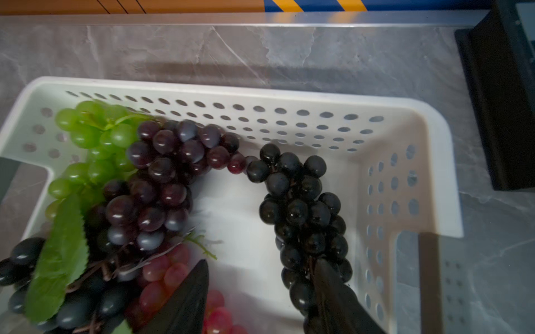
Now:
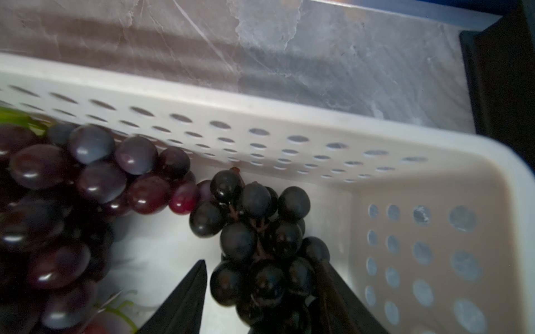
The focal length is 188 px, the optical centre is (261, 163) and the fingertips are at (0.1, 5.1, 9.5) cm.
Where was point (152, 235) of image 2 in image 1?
[214, 195]
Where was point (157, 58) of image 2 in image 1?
[214, 81]
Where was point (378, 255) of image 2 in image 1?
[373, 199]
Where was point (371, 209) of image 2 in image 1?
[369, 170]
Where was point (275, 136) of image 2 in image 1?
[289, 113]
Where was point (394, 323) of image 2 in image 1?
[381, 239]
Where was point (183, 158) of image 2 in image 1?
[235, 139]
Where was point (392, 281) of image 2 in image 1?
[380, 211]
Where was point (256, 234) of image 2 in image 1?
[289, 181]
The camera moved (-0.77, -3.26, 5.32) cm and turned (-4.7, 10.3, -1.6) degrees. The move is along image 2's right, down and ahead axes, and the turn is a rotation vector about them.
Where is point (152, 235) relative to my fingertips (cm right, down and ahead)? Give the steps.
Same point in image 1: (214, 195)
Lens distortion: small
Corrected for the turn = (214, 195) rotated by (4.7, -10.3, 1.6) degrees = (176, 179)
Disparity in y = 179 − 235 = -56 px
Pixels from centre = 179 − 163 = 16 px
Depth = (focal length × move down − pixels from centre × move ahead) / disparity = (188 × (-3.26) − 16 × 5.32) / (-56) = (-612.88 − 85.12) / (-56) = -698 / (-56) = 12.5 cm
Right of the camera ≈ -7.3 cm
Down from the camera ≈ 4.5 cm
From the fingertips = (right, down, depth) − fingertips = (-7.3, 4.5, 12.5) − (0.1, 5.1, 9.5) = (-7.4, -0.6, 3.0) cm
Between the fingers? no
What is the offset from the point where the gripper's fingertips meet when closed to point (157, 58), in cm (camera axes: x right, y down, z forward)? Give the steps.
Same point in image 1: (214, 81)
Lens distortion: small
Corrected for the turn = (214, 81) rotated by (4.7, -10.3, 1.6) degrees = (176, 54)
Disparity in x = 176 − 157 = 19 px
Pixels from centre = 176 − 261 = -85 px
Depth = (focal length × move right − pixels from centre × move ahead) / disparity = (188 × (-0.77) − (-85) × 5.32) / 19 = (-144.76 − (-452.2)) / 19 = 307.44 / 19 = 16.2 cm
Right of the camera ≈ -9.0 cm
Down from the camera ≈ -8.4 cm
From the fingertips = (right, down, depth) − fingertips = (-9.0, -8.4, 16.2) − (0.1, 5.1, 9.5) = (-9.1, -13.5, 6.7) cm
Between the fingers? no
